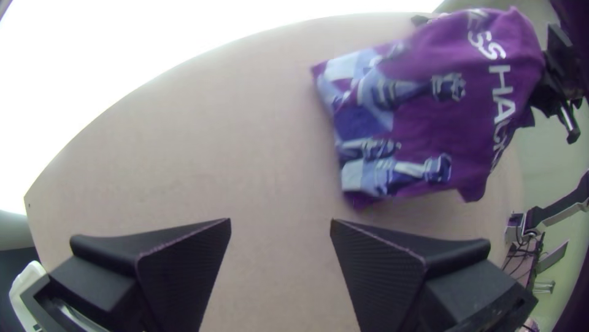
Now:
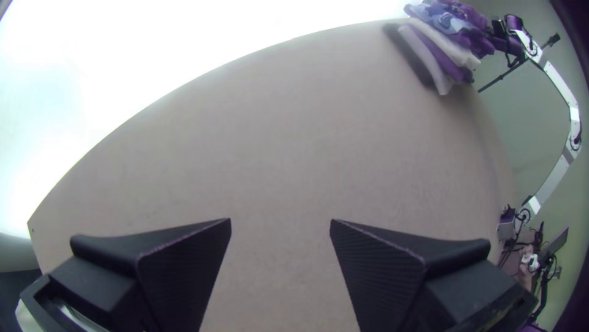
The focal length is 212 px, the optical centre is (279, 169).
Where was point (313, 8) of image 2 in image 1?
out of view
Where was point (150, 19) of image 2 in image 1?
out of view
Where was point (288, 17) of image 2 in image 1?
out of view
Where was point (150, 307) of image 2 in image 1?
on the gripper
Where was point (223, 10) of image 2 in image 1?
out of view
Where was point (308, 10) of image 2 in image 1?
out of view
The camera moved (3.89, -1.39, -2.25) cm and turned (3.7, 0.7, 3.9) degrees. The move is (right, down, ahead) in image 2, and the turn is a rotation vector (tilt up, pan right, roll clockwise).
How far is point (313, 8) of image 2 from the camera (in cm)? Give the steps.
Match in image 1: out of view, so can't triangulate
Depth ≈ 36.9 cm
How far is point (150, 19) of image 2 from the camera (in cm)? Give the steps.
Match in image 1: out of view, so can't triangulate
Depth ≈ 22.5 cm
